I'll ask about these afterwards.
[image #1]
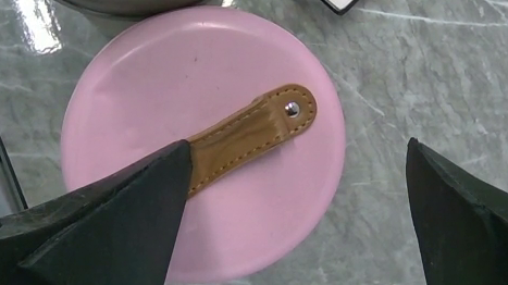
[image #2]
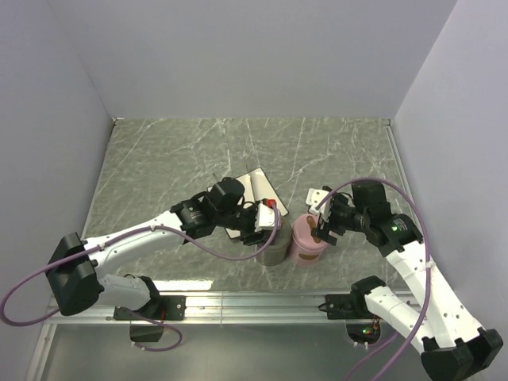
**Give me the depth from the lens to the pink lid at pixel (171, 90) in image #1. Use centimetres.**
15 cm

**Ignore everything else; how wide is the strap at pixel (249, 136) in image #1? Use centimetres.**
2 cm

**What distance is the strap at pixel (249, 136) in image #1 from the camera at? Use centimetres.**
15 cm

